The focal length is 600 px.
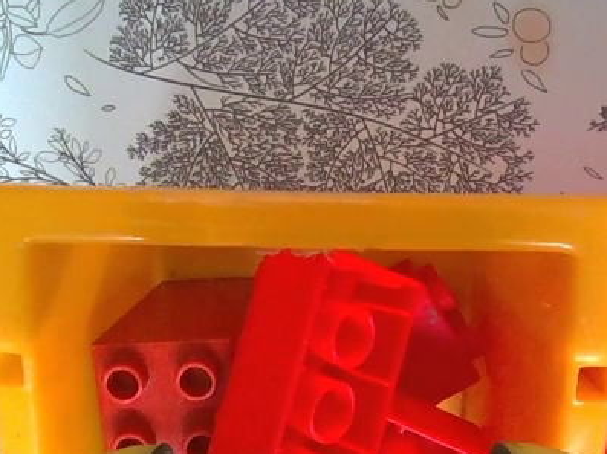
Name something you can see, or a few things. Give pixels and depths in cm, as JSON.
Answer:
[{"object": "yellow-orange bin", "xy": [301, 214], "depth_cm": 10.6}]

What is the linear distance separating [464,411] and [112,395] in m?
0.105

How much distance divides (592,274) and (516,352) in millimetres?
37

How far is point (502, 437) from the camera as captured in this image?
14.2cm

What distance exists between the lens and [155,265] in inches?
6.74

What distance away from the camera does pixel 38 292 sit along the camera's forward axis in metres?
0.113

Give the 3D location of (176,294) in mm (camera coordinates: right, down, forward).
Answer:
(-35, 19, 163)

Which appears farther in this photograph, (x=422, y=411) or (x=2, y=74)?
(x=2, y=74)

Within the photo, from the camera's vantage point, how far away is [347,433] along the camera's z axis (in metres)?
0.123

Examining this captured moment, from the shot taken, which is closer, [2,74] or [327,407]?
[327,407]

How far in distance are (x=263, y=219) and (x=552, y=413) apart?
68mm

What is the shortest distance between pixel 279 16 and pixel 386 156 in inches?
2.04

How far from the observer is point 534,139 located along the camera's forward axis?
17.7 centimetres

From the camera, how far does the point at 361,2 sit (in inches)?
6.89

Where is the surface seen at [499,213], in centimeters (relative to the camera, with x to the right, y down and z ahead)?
(3.5, -0.2, 10.4)

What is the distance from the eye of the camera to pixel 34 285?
11.2cm

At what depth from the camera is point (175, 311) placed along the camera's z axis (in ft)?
0.492

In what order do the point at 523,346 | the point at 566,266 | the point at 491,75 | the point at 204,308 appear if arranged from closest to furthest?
the point at 566,266, the point at 523,346, the point at 204,308, the point at 491,75
